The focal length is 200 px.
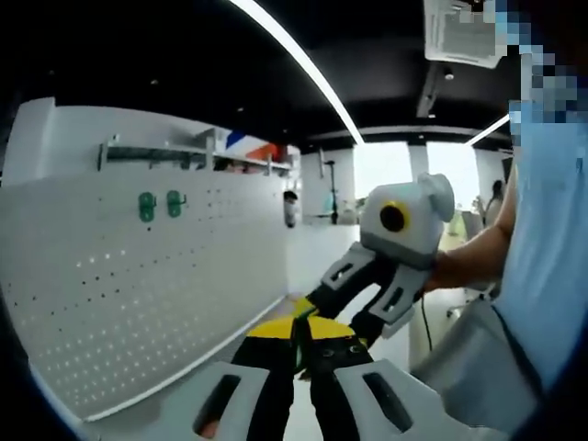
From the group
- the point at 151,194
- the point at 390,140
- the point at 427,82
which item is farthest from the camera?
the point at 390,140

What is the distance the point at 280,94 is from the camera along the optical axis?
2.719m

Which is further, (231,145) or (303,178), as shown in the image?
(303,178)

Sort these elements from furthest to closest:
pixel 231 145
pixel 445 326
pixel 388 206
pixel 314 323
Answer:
pixel 231 145 > pixel 445 326 > pixel 388 206 > pixel 314 323

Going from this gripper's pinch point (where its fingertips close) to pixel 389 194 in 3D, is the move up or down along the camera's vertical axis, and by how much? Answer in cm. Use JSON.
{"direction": "up", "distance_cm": 7.5}

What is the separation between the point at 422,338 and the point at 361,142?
498.6cm

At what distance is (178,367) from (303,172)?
17.399 ft

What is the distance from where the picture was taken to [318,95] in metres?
2.907

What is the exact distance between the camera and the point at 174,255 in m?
0.274

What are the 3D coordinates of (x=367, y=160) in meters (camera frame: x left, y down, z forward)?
(-1.988, -1.800, 5.030)

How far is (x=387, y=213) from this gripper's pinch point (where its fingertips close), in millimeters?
97

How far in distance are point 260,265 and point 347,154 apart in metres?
5.359

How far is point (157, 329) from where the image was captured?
0.226 metres

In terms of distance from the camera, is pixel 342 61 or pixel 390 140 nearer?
pixel 342 61

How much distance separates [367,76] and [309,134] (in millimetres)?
2356

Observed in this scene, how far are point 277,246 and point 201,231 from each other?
0.260 m

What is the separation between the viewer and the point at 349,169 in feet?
17.019

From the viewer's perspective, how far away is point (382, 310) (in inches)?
4.92

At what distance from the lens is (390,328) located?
114 millimetres

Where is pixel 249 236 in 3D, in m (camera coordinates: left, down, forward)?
(0.111, 0.028, 0.448)

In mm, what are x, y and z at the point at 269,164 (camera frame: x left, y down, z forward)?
(540, -1172, 3704)

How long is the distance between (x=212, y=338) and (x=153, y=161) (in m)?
2.806

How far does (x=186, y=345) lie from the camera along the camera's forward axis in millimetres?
272

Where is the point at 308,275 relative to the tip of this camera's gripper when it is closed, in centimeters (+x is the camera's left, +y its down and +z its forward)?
(-4.7, 15.3, 64.4)

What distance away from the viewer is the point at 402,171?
15.277 feet

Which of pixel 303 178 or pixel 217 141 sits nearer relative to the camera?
pixel 217 141

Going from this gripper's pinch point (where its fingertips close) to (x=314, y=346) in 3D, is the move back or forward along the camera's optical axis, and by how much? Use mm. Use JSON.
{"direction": "back", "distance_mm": 55}
